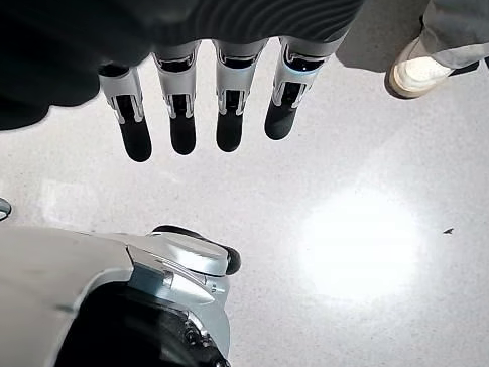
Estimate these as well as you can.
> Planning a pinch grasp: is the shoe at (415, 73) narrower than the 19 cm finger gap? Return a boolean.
true
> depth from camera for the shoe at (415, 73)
58.0 cm
